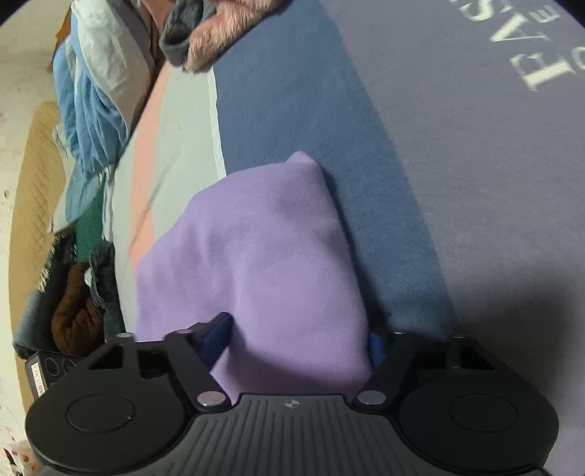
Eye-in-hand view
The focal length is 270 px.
The spot at (x=348, y=120) — depth (inches)? Tell me briefly. -> Roughly 5.6 in.
The spot at (x=370, y=345) — depth (inches)? Tell me briefly. -> Roughly 3.9 in.
The spot at (x=155, y=68) — depth (inches)? Tell me briefly. -> Roughly 18.9 in.
The spot at (x=376, y=286) — depth (inches)? Tell me briefly. -> Roughly 5.3 in.
The spot at (x=387, y=63) — depth (inches)? Tell me briefly. -> Roughly 4.7 in.
The spot at (x=397, y=323) — depth (inches)? Tell me briefly. -> Roughly 5.0 in.
the depth at the spot at (x=213, y=108) (inches)? Tell me briefly. -> Somewhere near 9.9 in.
What's the straight distance from the spot at (x=397, y=323) over to the spot at (x=370, y=345) (inches)? Tell me briefly. -> Approximately 1.4 in.
